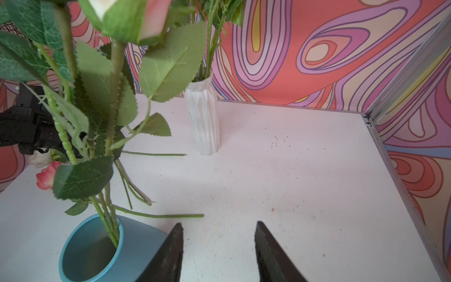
If this photo were mirrored left-to-right, would the blue vase at (79, 268) appear on the right or left of the faceted white vase at (201, 99)? right
With the least rotation, the arm should get the blue vase at (79, 268) off the edge of the image. Should the camera yaw right or left? right
